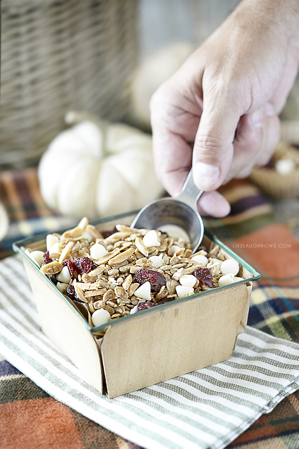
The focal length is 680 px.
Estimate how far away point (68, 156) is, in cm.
59.7
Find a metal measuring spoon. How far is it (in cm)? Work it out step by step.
Pixel: (174, 213)
Edge pixels: (132, 220), (197, 209)
Size in pixels = √((197 − 132)² + (220 − 209)²) = 66 px
Real size ≈ 4.4 cm
Distance from the camera = focal length × real size ÷ size in pixels = 680 × 4.4 ÷ 66 = 45.3 cm
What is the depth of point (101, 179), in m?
0.577
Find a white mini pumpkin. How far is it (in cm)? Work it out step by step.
Pixel: (98, 169)
Edge pixels: (38, 171), (153, 167)
Size in pixels = √((153 − 38)² + (171 − 167)²) = 115 px
Real size ≈ 9.9 cm
Distance from the camera = focal length × real size ÷ size in pixels = 680 × 9.9 ÷ 115 = 58.5 cm
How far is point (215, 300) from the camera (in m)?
0.385
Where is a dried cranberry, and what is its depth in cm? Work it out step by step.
Pixel: (152, 304)
Edge pixels: (137, 307), (172, 300)
Size in pixels = √((172 − 137)² + (307 − 300)²) = 36 px
Real size ≈ 2.0 cm
Distance from the camera = focal length × real size ÷ size in pixels = 680 × 2.0 ÷ 36 = 37.8 cm
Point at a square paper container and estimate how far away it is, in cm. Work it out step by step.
Pixel: (144, 330)
Edge pixels: (41, 325), (243, 330)
Size in pixels = √((243 − 41)² + (330 − 325)²) = 202 px
Real size ≈ 11.5 cm
Distance from the camera = focal length × real size ÷ size in pixels = 680 × 11.5 ÷ 202 = 38.7 cm
